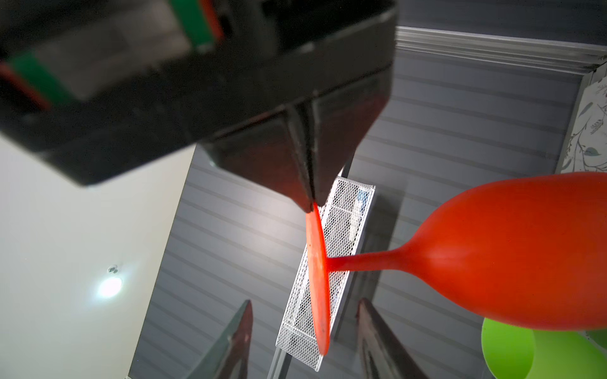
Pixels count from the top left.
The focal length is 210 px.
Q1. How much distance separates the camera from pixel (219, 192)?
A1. Looks like 68.3 cm.

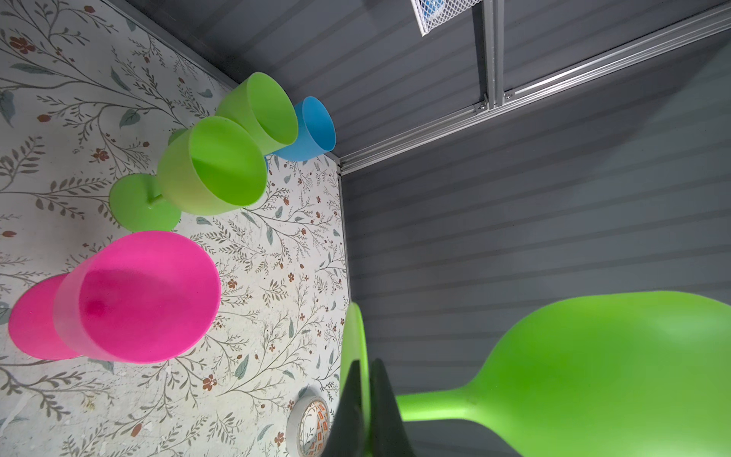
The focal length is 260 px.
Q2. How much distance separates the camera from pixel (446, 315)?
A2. Looks like 63.9 cm.

